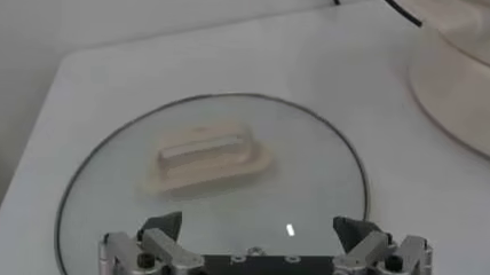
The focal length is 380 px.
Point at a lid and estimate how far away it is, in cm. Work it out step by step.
Pixel: (151, 182)
Edges: (56, 234), (352, 151)
Size in pixels = sqrt((352 - 56)^2 + (234 - 151)^2) = 307 px
Physical size ≈ 27.9 cm
Distance from the camera = focal length * physical size / size in pixels = 380 * 27.9 / 307 = 34.5 cm
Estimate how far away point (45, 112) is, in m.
0.47
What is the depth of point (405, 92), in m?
0.43
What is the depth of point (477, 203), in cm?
30.9
